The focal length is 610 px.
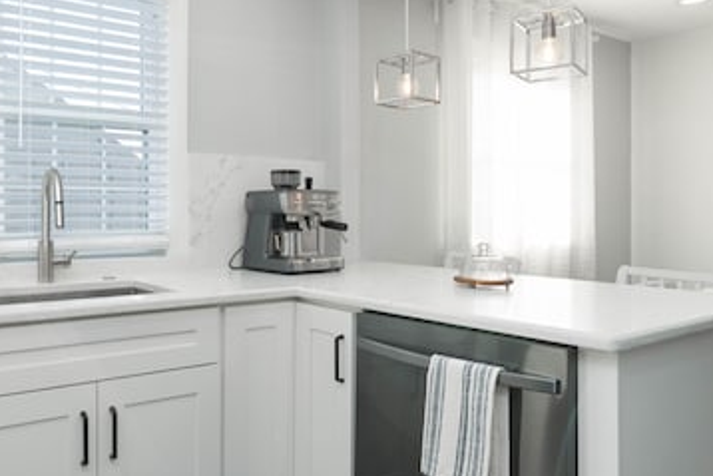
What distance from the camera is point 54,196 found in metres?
1.90

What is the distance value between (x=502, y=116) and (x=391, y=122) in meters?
0.91

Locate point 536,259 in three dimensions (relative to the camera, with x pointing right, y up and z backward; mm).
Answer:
(1102, -129, -4121)

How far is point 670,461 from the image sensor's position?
1.55 m

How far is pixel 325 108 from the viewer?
9.89 feet

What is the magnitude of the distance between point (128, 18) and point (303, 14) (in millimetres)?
947

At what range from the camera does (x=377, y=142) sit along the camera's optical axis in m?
3.28

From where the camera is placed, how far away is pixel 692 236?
513 centimetres

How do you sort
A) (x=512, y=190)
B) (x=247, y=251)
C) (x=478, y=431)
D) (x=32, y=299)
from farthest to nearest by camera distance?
(x=512, y=190) > (x=247, y=251) > (x=32, y=299) > (x=478, y=431)

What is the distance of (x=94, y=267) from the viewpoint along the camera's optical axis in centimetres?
219

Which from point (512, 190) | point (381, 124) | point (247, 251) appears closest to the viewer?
point (247, 251)

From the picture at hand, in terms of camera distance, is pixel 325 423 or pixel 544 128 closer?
pixel 325 423

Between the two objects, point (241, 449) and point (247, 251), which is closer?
point (241, 449)

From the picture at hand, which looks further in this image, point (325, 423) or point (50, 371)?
point (325, 423)

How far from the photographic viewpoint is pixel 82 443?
1.58 m

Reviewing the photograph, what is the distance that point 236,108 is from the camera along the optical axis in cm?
267

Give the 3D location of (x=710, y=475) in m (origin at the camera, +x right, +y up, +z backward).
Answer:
(0.85, -0.58, -1.70)

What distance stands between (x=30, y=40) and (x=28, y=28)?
1.7 inches

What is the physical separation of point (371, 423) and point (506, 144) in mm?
2536

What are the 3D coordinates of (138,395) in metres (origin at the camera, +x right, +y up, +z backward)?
(-0.63, -0.45, -1.70)

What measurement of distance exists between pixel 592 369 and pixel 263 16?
210 centimetres

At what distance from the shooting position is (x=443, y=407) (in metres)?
1.56

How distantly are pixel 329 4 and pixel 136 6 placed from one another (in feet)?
3.32
